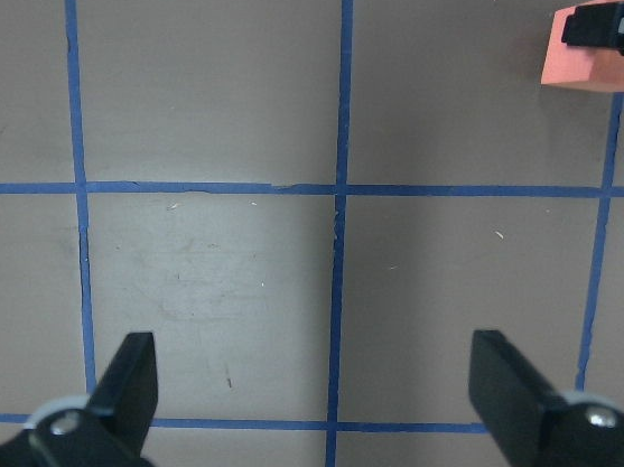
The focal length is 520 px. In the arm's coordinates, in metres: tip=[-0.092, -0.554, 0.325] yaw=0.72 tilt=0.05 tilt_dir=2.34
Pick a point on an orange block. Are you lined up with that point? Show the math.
Orange block: at (570, 67)
Going straight down, the gripper lands at: (296, 199)
Offset right in the picture ≈ 0.213 m
Offset up in the picture ≈ 0.109 m
Picture right, in the arm's axes = (cos(yaw), sin(yaw)) = (cos(0.72), sin(0.72)) = (0.752, 0.659)
Picture up, in the arm's axes = (-sin(yaw), cos(yaw)) = (-0.659, 0.752)
Move = offset right × picture right + offset up × picture up = 0.213 × (0.752, 0.659) + 0.109 × (-0.659, 0.752) = (0.088, 0.222) m
Goal = tip + move = (-0.092, -0.554) + (0.088, 0.222) = (-0.004, -0.332) m
Length of the move = √(0.088² + 0.222²) = 0.239 m
Lined up (within 0.02 m)? 0.239 ≥ 0.02, so no
